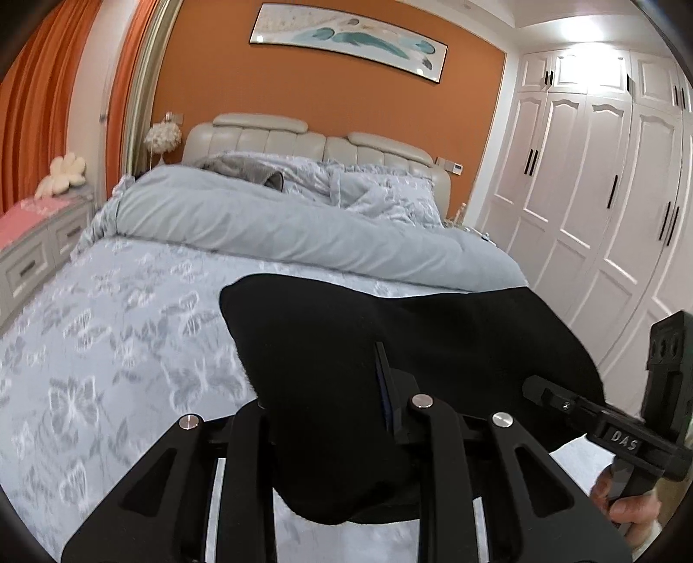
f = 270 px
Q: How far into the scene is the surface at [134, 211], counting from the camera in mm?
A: 683 mm
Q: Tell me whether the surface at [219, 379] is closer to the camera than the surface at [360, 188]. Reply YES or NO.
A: YES
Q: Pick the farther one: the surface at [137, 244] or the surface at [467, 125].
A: The surface at [467, 125]
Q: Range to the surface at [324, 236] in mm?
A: 828 mm
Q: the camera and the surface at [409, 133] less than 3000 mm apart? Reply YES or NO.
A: YES
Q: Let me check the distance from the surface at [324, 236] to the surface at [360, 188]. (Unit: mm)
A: 479 mm
